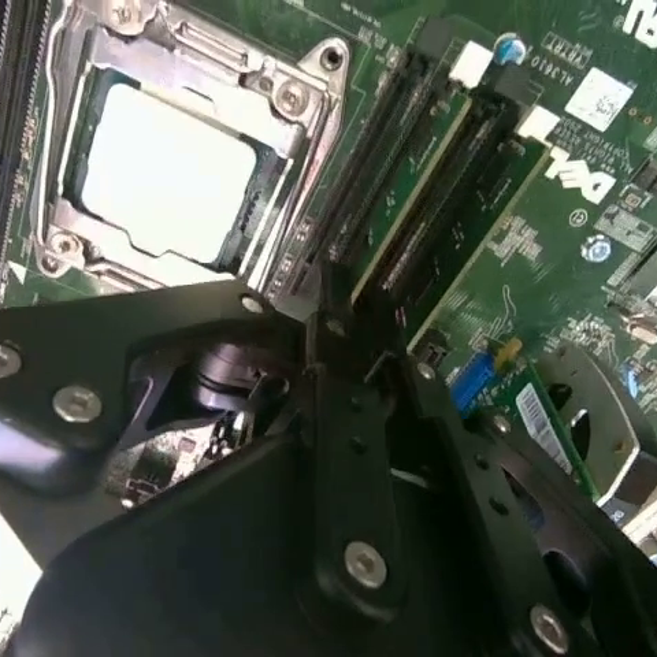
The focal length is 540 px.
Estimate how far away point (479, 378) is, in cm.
17.5
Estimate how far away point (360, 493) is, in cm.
7.6
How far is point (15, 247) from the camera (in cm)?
17.5
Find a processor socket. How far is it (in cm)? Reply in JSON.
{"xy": [190, 140], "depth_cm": 14.6}
